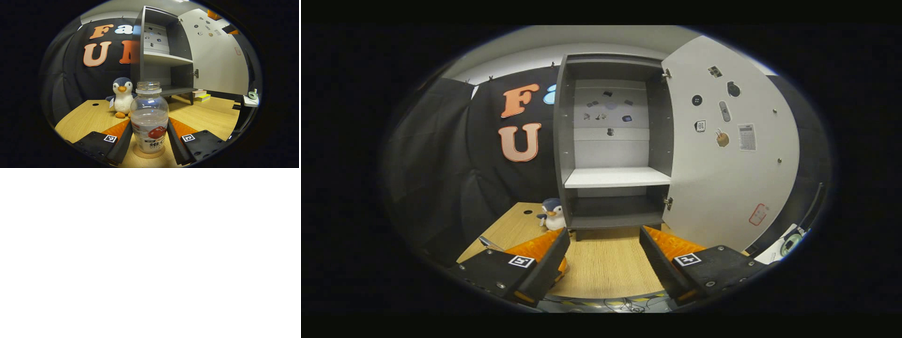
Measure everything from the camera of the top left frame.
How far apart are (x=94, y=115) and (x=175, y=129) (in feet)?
1.406

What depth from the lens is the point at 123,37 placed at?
61.3cm

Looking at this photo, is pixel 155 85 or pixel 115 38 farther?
pixel 115 38

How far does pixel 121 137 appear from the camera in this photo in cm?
7.2

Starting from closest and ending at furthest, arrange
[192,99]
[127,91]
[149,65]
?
[127,91] < [192,99] < [149,65]

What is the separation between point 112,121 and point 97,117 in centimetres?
9.9

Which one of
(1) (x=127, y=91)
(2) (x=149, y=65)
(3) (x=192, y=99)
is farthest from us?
(2) (x=149, y=65)

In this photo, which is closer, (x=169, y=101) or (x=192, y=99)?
(x=192, y=99)

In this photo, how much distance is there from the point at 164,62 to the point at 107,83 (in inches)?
21.09

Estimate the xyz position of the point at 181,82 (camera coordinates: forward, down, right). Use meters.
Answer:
(0.529, -0.022, 0.243)

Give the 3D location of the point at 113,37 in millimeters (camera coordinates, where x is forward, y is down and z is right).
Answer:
(579, -587, -375)

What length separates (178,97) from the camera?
0.679 meters

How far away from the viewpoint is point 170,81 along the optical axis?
24.99 inches

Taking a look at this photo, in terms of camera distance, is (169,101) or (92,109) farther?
(169,101)

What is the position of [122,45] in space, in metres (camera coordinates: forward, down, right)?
(0.611, -0.446, -0.260)

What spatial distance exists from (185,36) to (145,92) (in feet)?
1.995

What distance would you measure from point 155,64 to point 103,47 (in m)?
0.564

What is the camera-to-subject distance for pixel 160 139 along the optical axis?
9.8 cm

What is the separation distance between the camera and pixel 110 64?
0.604 m

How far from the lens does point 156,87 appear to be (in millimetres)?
110

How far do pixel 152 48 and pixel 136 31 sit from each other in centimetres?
24.0

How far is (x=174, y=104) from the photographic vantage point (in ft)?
1.656

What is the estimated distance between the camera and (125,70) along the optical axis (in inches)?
25.58
